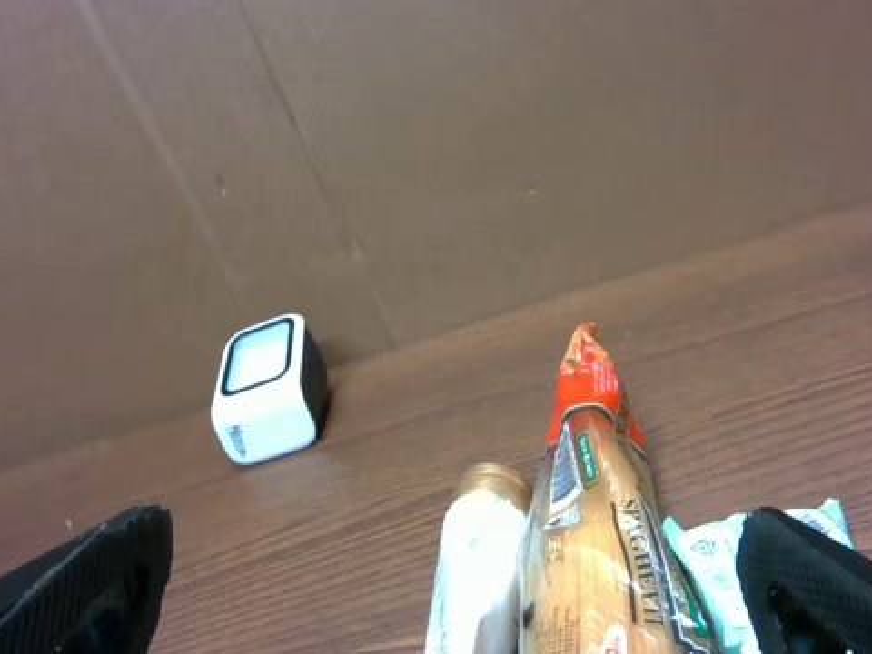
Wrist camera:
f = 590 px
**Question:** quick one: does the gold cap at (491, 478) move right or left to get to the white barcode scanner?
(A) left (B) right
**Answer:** A

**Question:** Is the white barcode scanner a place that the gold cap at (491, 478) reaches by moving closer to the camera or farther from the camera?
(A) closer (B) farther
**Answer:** B

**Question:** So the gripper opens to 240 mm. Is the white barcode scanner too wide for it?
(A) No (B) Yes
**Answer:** A

